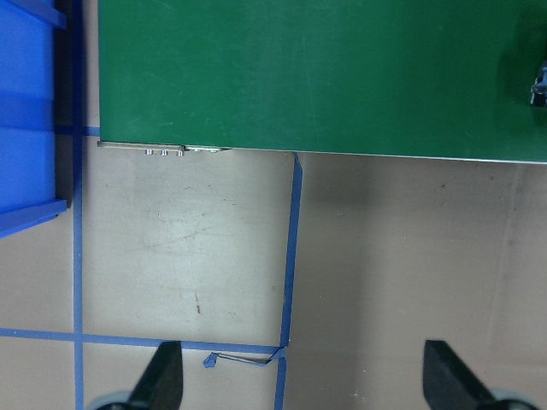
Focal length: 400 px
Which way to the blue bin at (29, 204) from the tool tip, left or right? left
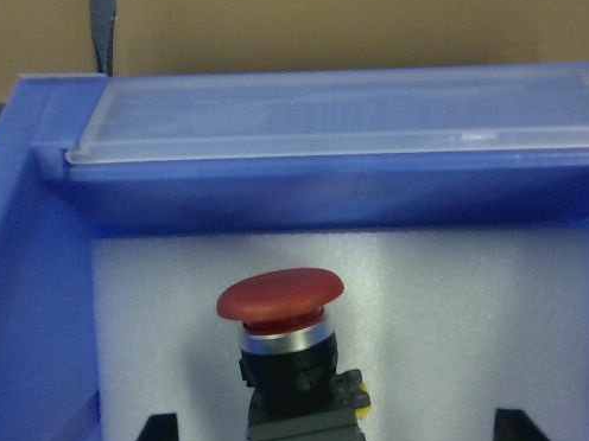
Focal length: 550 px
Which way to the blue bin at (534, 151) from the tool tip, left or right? right
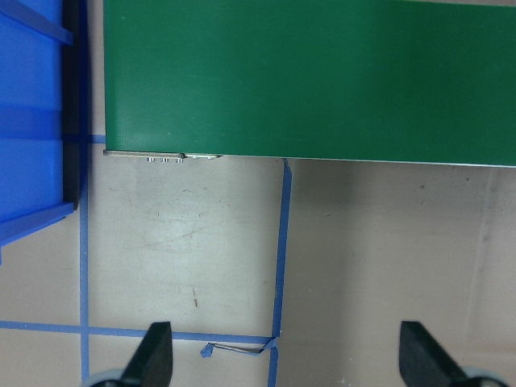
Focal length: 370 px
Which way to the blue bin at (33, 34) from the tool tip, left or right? left
